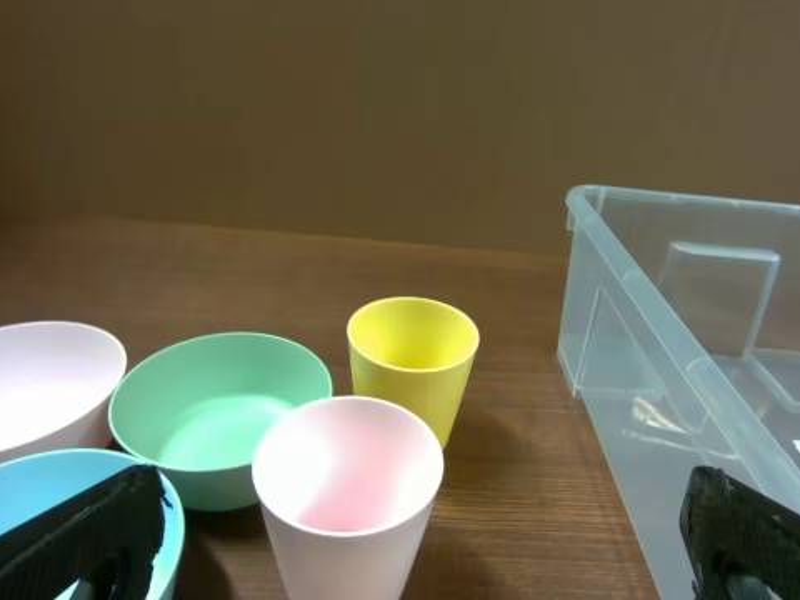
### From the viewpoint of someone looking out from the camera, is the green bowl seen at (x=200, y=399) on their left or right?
left

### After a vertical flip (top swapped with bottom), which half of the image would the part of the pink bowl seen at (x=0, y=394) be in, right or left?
left

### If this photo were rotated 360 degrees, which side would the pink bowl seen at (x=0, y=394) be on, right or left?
left

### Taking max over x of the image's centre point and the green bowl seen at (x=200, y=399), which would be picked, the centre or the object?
the centre

